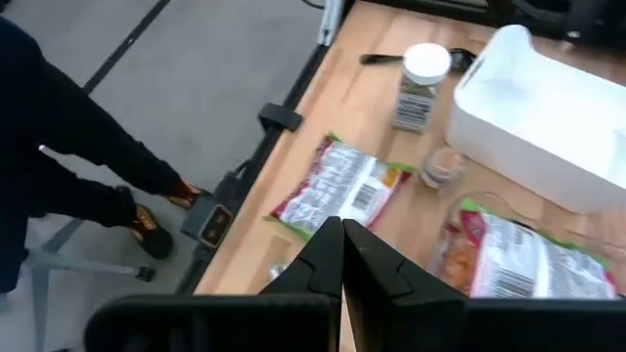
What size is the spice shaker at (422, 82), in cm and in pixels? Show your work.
Real size ≈ 10.6 cm
Edges: (413, 131), (430, 43)
Size in the image = √((430 - 413)² + (131 - 43)²) = 90 px
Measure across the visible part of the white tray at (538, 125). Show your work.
Real size ≈ 14.4 cm
Edges: (518, 182), (584, 72)
Size in the image = √((584 - 518)² + (182 - 72)²) = 128 px
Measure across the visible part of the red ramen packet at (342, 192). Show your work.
Real size ≈ 9.0 cm
Edges: (309, 170), (376, 216)
Size in the image = √((376 - 309)² + (216 - 170)²) = 81 px
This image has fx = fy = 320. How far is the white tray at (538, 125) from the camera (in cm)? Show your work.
Distance from the camera = focal length · real size / size in the image = 320 · 14.4 / 128 = 36.0 cm
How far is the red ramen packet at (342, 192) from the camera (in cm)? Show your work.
Distance from the camera = focal length · real size / size in the image = 320 · 9.0 / 81 = 35.6 cm
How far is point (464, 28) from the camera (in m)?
0.47
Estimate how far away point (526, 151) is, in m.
0.31
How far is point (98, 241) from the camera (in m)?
1.29
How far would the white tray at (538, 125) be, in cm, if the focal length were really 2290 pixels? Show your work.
Distance from the camera = focal length · real size / size in the image = 2290 · 14.4 / 128 = 257.6 cm
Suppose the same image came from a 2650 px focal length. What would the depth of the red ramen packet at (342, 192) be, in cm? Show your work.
Distance from the camera = focal length · real size / size in the image = 2650 · 9.0 / 81 = 294.4 cm
